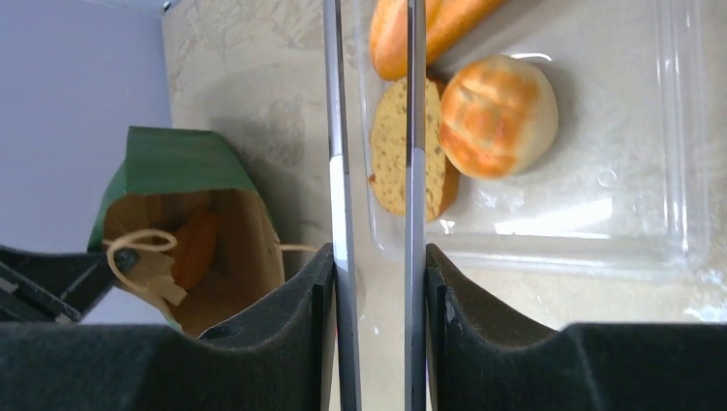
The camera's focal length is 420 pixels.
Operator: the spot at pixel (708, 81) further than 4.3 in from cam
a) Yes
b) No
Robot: a
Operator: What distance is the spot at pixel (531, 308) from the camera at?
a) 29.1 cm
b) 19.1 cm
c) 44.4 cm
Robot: a
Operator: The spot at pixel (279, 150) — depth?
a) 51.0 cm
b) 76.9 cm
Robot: a
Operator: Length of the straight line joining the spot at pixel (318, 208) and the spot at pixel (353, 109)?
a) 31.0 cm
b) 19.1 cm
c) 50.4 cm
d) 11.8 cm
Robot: d
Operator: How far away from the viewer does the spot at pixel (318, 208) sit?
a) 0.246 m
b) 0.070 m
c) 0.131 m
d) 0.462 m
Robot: d
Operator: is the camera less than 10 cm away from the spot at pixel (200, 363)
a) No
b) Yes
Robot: b
